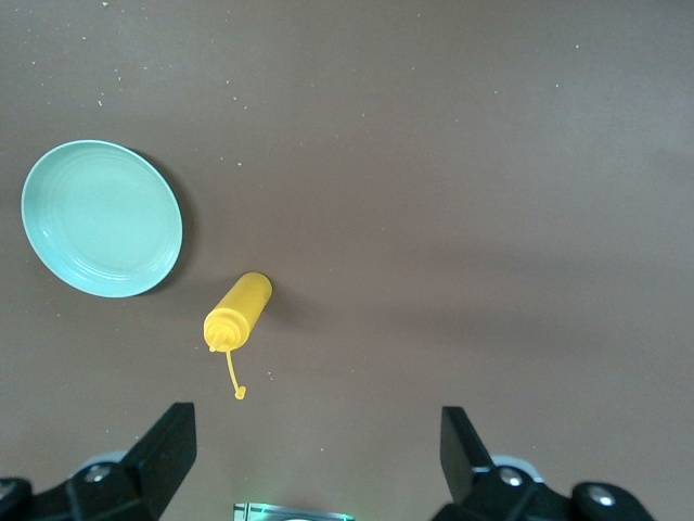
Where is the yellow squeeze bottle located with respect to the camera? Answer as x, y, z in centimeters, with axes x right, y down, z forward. (-12.0, 6.1, 42.0)
